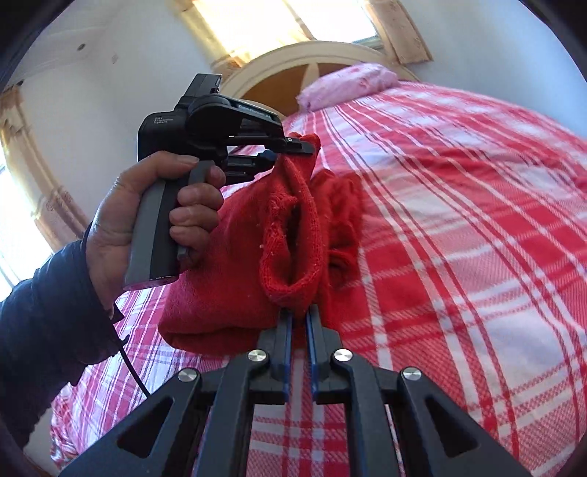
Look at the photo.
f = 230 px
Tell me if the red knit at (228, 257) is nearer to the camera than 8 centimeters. No
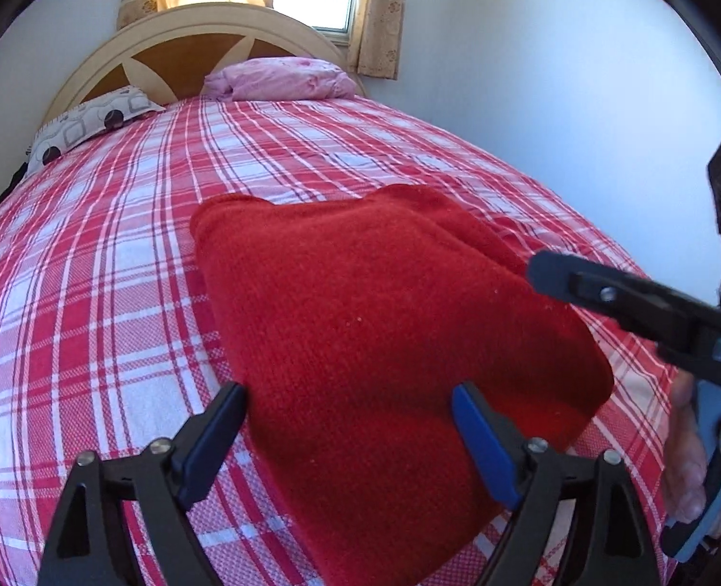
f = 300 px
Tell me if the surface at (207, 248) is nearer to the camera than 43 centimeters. Yes
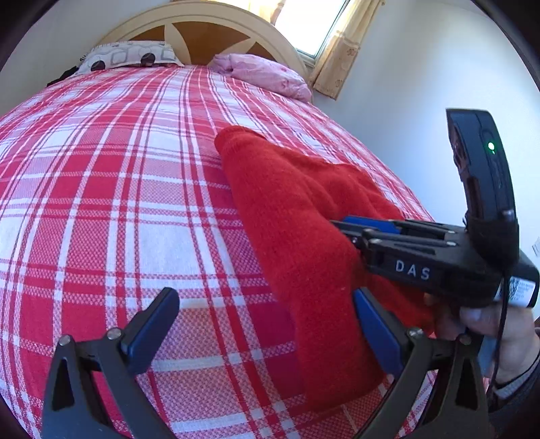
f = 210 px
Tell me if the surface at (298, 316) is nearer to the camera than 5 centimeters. No
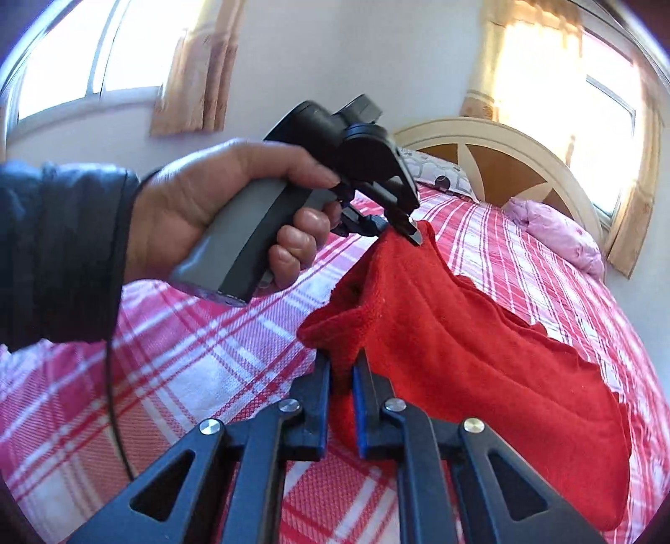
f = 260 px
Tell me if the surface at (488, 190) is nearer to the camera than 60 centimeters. No
